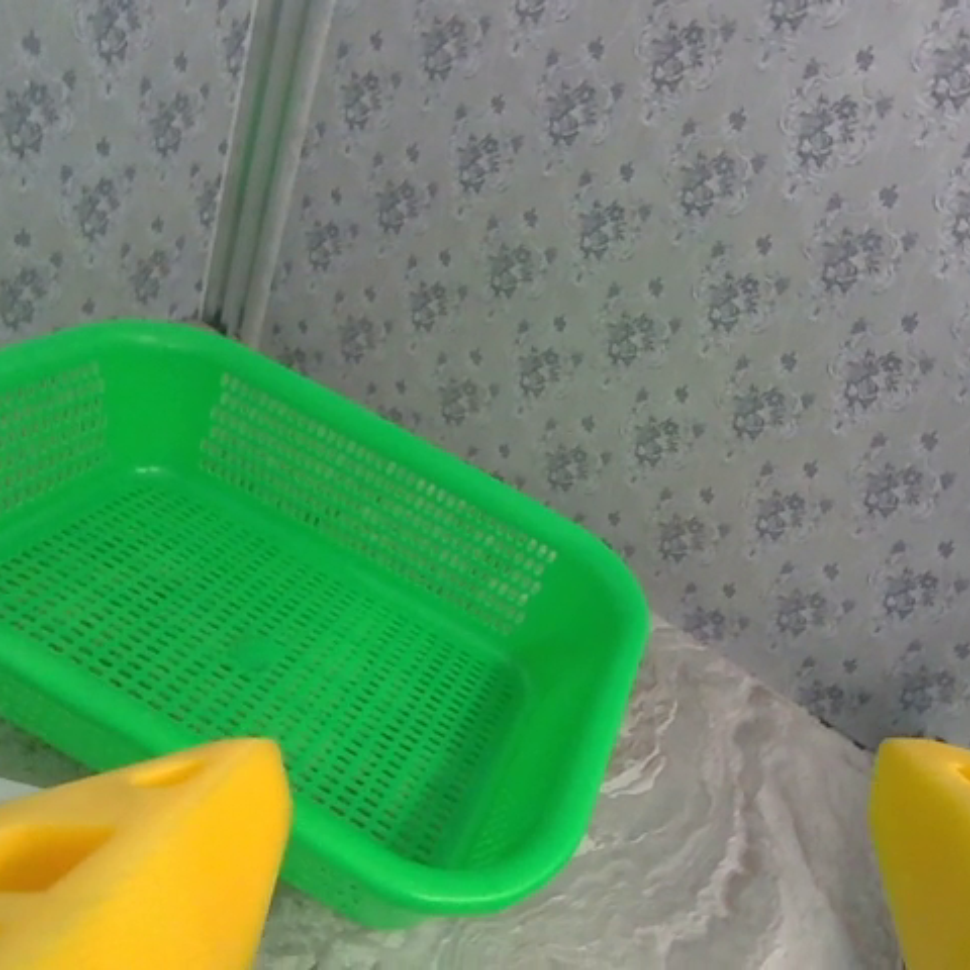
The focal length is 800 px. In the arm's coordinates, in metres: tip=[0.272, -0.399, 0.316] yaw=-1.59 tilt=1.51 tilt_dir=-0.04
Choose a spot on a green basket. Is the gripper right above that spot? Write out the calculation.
Green basket: at (576, 587)
Going straight down, the gripper lands: below the image
Offset right in the image ≈ 0.083 m
Offset up in the image ≈ 0.331 m
Image right, in the arm's axes = (cos(yaw), sin(yaw)) = (cos(-1.59), sin(-1.59)) = (-0.019, -1.000)
Image up, in the arm's axes = (-sin(yaw), cos(yaw)) = (1.000, -0.019)
Move = offset right × image right + offset up × image up = 0.083 × (-0.019, -1.000) + 0.331 × (1.000, -0.019) = (0.329, -0.089) m
New position = tip + move = (0.272, -0.399) + (0.329, -0.089) = (0.601, -0.488) m
Length of the move = √(0.329² + (-0.089)²) = 0.341 m
Lined up (within 0.02 m)? 0.341 ≥ 0.02, so no
